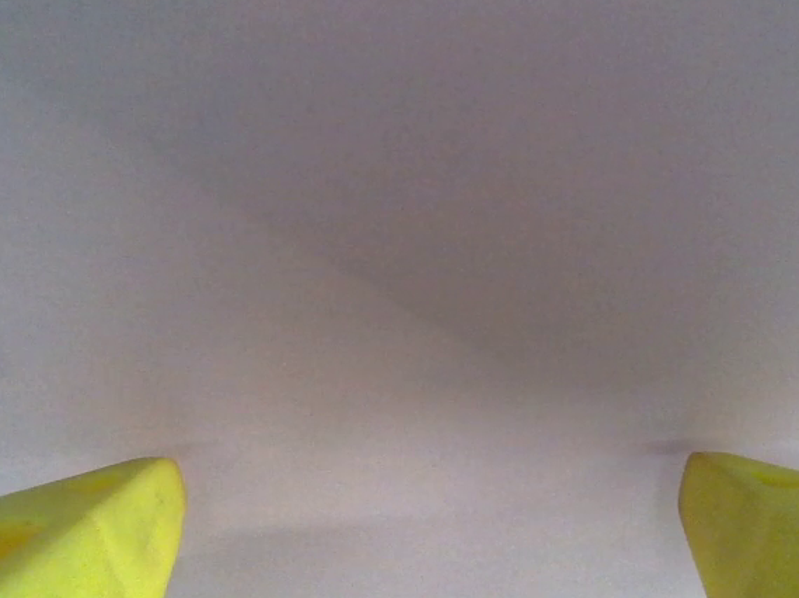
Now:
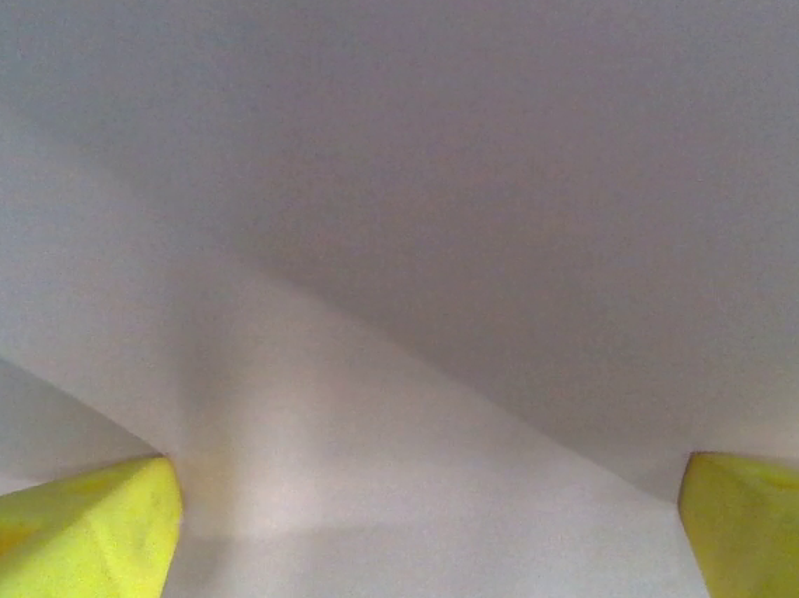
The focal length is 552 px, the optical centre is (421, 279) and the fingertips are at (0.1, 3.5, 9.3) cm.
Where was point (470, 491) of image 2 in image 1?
[465, 484]
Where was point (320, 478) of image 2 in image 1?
[323, 472]
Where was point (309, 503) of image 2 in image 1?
[312, 496]
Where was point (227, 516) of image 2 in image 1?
[234, 510]
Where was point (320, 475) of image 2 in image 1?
[322, 469]
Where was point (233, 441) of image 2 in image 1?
[236, 438]
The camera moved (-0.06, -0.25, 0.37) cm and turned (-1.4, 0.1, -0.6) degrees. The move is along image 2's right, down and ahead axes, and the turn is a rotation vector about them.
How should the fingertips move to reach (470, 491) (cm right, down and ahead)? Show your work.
Match in image 1: (465, 484)
Lens distortion: small
Corrected for the turn = (465, 484) rotated by (1.4, -0.1, 0.6) degrees = (462, 469)
Disparity in y = 469 − 491 = -22 px
Pixels from centre = 469 − 279 = 190 px
Depth = (focal length × move down − pixels from centre × move ahead) ÷ disparity = (552 × (-0.25) − 190 × 0.37) ÷ (-22) = (-138 − 70.3) ÷ (-22) = -208.3 ÷ (-22) = 9.5 cm
Right of the camera = (x − centre x) × depth ÷ focal length = (470 − 421) × 9.5 ÷ 552 = 0.8 cm
Down from the camera = (y − centre y) × depth ÷ focal length = (491 − 279) × 9.5 ÷ 552 = 3.6 cm
Offset = (right, down, depth) − fingertips = (0.8, 3.6, 9.5) − (0.1, 3.5, 9.3) = (0.7, 0.1, 0.2) cm
Would closing now pinch that exact spot? yes
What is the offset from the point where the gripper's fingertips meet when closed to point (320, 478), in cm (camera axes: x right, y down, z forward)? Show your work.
Match in image 1: (323, 472)
Lens distortion: small
Corrected for the turn = (323, 472) rotated by (1.4, -0.1, 0.6) degrees = (321, 456)
Disparity in y = 456 − 478 = -22 px
Pixels from centre = 456 − 279 = 177 px
Depth = (focal length × move down − pixels from centre × move ahead) ÷ disparity = (552 × (-0.25) − 177 × 0.37) ÷ (-22) = (-138 − 65.49) ÷ (-22) = -203.49 ÷ (-22) = 9.2 cm
Right of the camera = (x − centre x) × depth ÷ focal length = (320 − 421) × 9.2 ÷ 552 = -1.7 cm
Down from the camera = (y − centre y) × depth ÷ focal length = (478 − 279) × 9.2 ÷ 552 = 3.3 cm
Offset = (right, down, depth) − fingertips = (-1.7, 3.3, 9.2) − (0.1, 3.5, 9.3) = (-1.8, -0.2, -0.1) cm
Would closing now pinch that exact spot? yes
